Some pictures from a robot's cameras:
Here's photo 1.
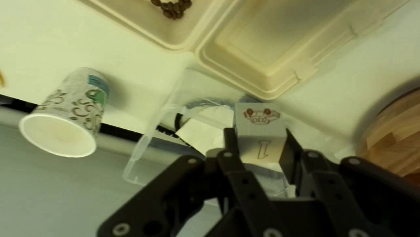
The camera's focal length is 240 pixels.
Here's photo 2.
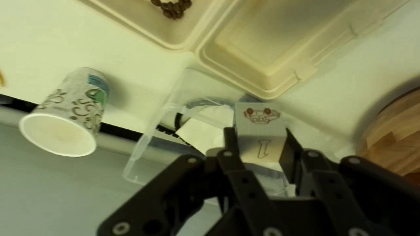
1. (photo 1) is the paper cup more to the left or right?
left
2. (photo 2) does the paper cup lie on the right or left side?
left
